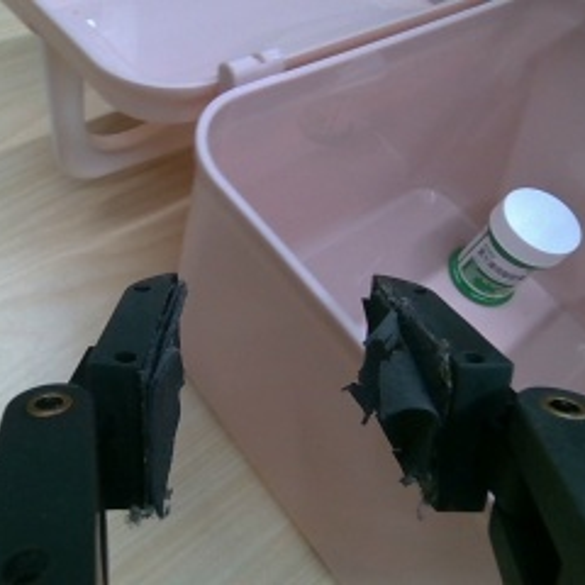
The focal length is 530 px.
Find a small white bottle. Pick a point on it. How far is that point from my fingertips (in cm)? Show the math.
Where the fingertips would meet: pixel (276, 327), depth: about 11.4 cm
Small white bottle: pixel (530, 237), depth: about 24.9 cm
Ahead = object depth - fingertip depth = 24.9 - 11.4 = 13.5 cm
Right of the fingertips: about 13.2 cm
Down from the fingertips: about -3.3 cm
Straight-line distance = sqrt(ahead^2 + right^2 + down^2) = sqrt(13.5^2 + 13.2^2 + (-3.3)^2) = 19.2 cm
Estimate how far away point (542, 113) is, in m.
0.266
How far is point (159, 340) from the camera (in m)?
0.084
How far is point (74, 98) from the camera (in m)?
0.223
